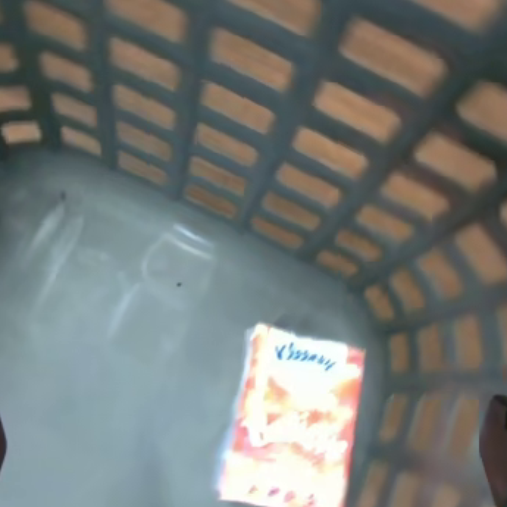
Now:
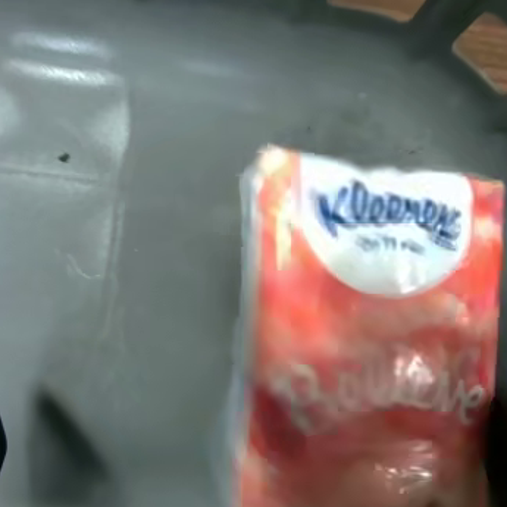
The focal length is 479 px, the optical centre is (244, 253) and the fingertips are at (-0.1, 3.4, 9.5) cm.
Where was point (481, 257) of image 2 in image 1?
[348, 382]
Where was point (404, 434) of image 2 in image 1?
[299, 455]
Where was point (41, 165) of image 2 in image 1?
[167, 285]
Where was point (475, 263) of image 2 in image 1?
[344, 384]
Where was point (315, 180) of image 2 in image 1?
[274, 339]
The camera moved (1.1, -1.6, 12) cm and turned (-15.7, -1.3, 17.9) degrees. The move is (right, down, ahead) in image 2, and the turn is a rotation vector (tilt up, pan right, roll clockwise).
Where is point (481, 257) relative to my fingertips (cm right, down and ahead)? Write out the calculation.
In image 1: (348, 382)
Lens distortion: small
Without the rotation = (348, 382) rotated by (15.7, 1.3, -17.9) degrees = (370, 211)
Parallax in x = 370 - 481 = -111 px
Pixels from centre = 370 - 244 = 126 px
Depth = (focal length * move right - pixels from centre * move ahead) / parallax = (479 * 1.1 - 126 * 12) / (-111) = (526.9 - 1512) / (-111) = -985.1 / (-111) = 8.9 cm
Right of the camera = (x - centre x) * depth / focal length = (481 - 244) * 8.9 / 479 = 4.4 cm
Down from the camera = (y - centre y) * depth / focal length = (257 - 253) * 8.9 / 479 = 0.1 cm
From the fingertips = (right, down, depth) - fingertips = (4.4, 0.1, 8.9) - (-0.1, 3.4, 9.5) = (4.5, -3.3, -0.6) cm
Between the fingers? no
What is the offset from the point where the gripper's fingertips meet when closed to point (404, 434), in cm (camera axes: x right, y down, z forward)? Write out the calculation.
In image 1: (299, 455)
Lens distortion: small
Without the rotation = (299, 455) rotated by (15.7, 1.3, -17.9) degrees = (342, 290)
Parallax in y = 290 - 434 = -144 px
Pixels from centre = 290 - 253 = 37 px
Depth = (focal length * move down - pixels from centre * move ahead) / parallax = (479 * (-1.6) - 37 * 12) / (-144) = (-766.4 - 444) / (-144) = -1210.4 / (-144) = 8.4 cm
Right of the camera = (x - centre x) * depth / focal length = (404 - 244) * 8.4 / 479 = 2.8 cm
Down from the camera = (y - centre y) * depth / focal length = (434 - 253) * 8.4 / 479 = 3.2 cm
From the fingertips = (right, down, depth) - fingertips = (2.8, 3.2, 8.4) - (-0.1, 3.4, 9.5) = (2.9, -0.2, -1.1) cm
Between the fingers? maybe
